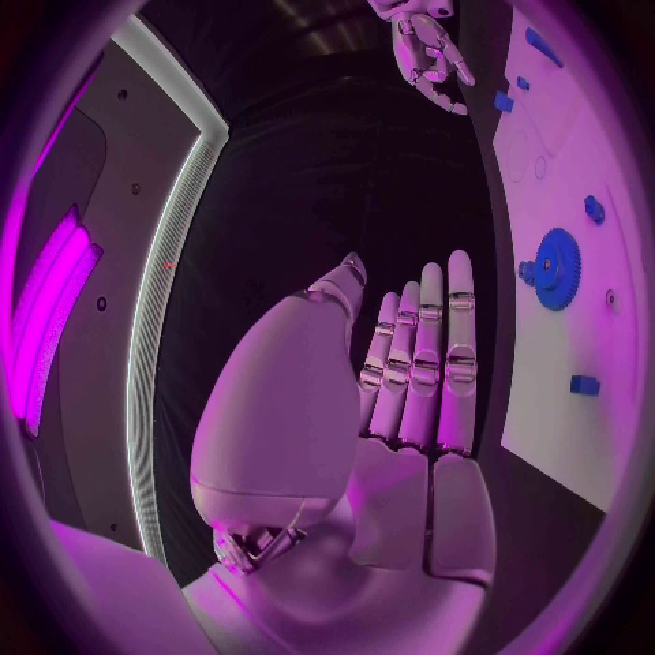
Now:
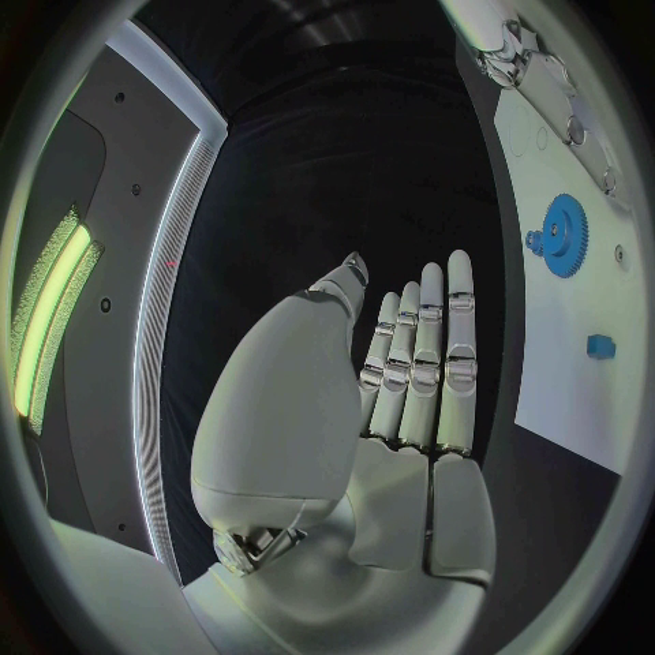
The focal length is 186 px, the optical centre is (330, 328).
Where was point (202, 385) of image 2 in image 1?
[197, 389]
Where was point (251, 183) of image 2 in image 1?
[251, 188]
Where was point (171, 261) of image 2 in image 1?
[168, 262]
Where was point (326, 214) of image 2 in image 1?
[325, 223]
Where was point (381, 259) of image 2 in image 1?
[378, 270]
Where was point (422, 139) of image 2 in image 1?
[421, 150]
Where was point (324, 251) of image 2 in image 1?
[321, 260]
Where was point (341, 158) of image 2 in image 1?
[341, 167]
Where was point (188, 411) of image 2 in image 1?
[183, 414]
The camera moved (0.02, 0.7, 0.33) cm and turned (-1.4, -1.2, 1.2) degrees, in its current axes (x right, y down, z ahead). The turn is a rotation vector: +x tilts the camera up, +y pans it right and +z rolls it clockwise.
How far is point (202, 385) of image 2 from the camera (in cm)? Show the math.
Same point in image 1: (197, 389)
Lens distortion: too large to triangulate
Estimated depth ≈ 76.6 cm
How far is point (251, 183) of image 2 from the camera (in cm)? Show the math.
Same point in image 1: (251, 188)
Lens distortion: too large to triangulate
Estimated depth ≈ 86.8 cm
